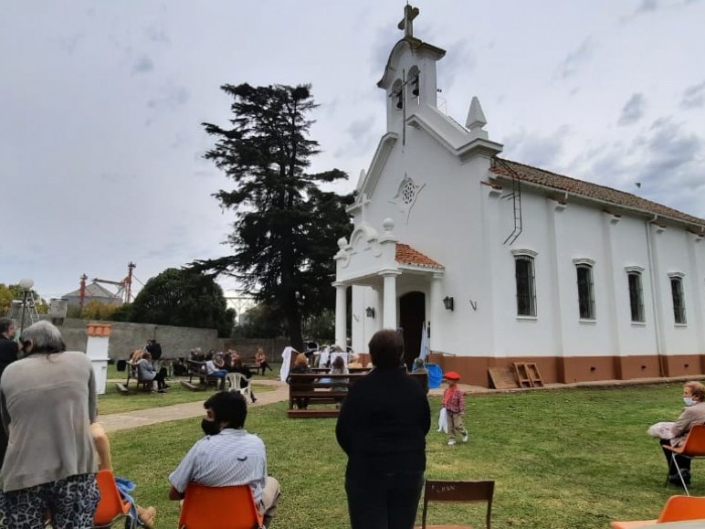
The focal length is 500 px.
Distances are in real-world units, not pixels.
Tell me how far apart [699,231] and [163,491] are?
24022 mm

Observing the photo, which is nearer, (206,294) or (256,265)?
(256,265)

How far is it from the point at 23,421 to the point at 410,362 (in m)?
16.1

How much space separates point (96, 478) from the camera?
11.3 feet

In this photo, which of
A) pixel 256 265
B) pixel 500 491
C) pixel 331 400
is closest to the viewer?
pixel 500 491

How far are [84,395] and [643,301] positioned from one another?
2055cm

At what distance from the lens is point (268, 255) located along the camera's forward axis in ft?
94.9

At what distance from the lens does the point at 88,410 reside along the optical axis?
327cm

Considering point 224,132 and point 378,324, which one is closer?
point 378,324

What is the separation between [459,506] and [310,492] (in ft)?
5.30

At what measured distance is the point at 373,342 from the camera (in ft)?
10.2

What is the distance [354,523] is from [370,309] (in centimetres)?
1676

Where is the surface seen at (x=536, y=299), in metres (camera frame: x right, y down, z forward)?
(5.92, 1.11, 16.13)

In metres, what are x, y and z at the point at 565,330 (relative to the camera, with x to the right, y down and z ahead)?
(6.98, 2.15, 16.41)

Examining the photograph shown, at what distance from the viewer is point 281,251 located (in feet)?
93.9

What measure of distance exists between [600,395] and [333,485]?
1086 centimetres

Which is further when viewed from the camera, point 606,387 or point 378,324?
point 378,324

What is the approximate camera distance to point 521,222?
16.3 meters

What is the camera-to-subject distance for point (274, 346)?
113 ft

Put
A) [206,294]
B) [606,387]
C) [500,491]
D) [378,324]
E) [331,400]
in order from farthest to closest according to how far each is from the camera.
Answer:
1. [206,294]
2. [378,324]
3. [606,387]
4. [331,400]
5. [500,491]

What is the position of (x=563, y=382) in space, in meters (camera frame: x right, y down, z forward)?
(6.69, 3.72, 15.86)

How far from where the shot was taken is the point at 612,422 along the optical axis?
9736 millimetres

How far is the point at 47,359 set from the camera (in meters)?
3.15
